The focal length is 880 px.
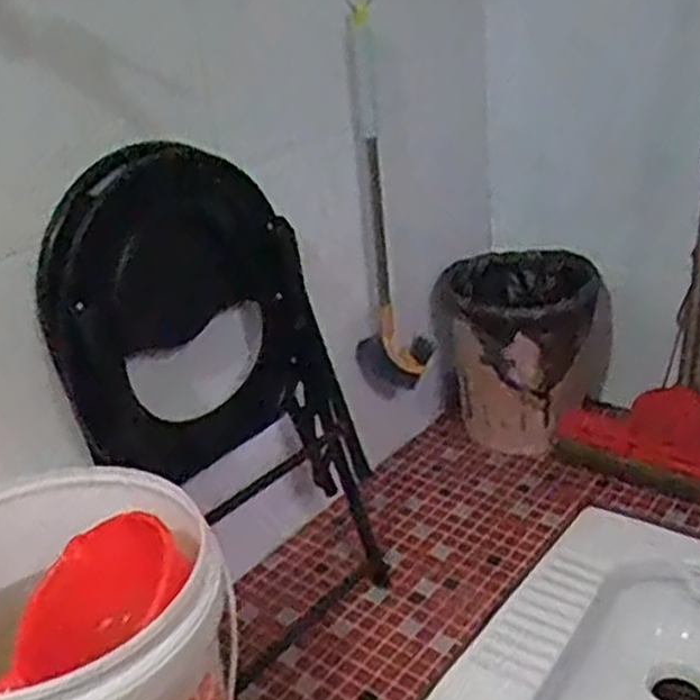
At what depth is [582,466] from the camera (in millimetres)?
1373

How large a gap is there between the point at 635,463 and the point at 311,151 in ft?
2.196

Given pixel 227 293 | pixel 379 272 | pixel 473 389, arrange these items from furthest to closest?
1. pixel 473 389
2. pixel 379 272
3. pixel 227 293

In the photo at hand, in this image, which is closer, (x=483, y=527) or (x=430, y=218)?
(x=483, y=527)

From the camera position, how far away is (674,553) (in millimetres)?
1216

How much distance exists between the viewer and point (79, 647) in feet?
2.714

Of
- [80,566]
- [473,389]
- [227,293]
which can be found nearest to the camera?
[80,566]

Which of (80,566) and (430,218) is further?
(430,218)

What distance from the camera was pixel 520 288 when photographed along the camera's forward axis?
1384mm

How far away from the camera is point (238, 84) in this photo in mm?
1059

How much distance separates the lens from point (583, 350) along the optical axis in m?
1.435

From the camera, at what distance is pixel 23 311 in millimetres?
882

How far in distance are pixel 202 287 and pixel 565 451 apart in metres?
0.647

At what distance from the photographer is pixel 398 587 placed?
1211 millimetres

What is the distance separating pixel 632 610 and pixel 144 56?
0.958 m

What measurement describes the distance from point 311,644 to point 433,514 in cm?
29.2

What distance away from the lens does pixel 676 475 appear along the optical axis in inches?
51.46

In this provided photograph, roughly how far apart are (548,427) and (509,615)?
0.330 metres

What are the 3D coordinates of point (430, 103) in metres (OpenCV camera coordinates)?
(0.128, -0.390, 1.398)

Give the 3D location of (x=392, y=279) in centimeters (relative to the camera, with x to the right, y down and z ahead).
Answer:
(6.2, -10.2, 127.6)

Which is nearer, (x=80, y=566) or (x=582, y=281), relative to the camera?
(x=80, y=566)

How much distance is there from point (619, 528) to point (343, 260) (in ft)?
1.778

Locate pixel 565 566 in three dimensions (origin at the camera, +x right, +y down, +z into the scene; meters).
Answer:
(0.298, 0.300, 1.228)
